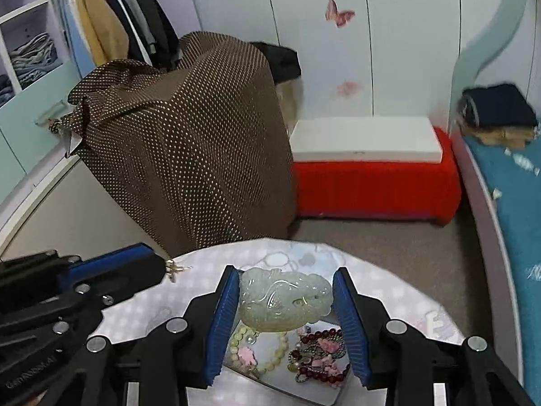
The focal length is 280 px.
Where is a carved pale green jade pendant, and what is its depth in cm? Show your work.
Location: (283, 299)
Edge pixels: (281, 332), (288, 270)
Size in the image = sqrt((288 - 281)**2 + (332 - 270)**2) = 62 px
Physical size ~ 2.7 cm
Depth = focal length * physical size / size in the image = 280 * 2.7 / 62 = 12.2 cm
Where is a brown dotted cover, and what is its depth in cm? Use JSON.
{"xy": [195, 136], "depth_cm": 61.9}
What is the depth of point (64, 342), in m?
0.067
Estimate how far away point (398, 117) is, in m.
1.169
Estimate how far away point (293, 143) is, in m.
1.151
